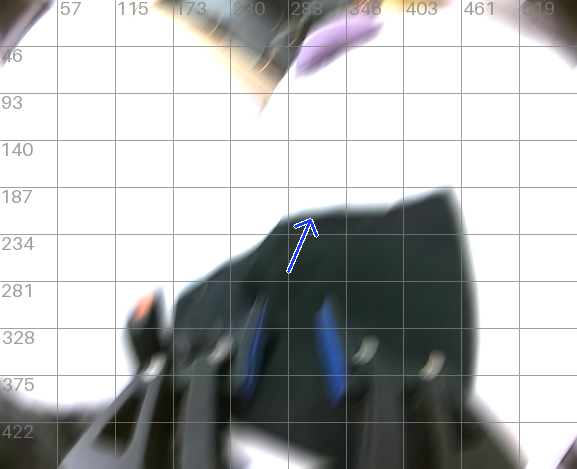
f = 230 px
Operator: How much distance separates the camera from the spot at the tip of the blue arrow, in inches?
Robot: about 12.6 in
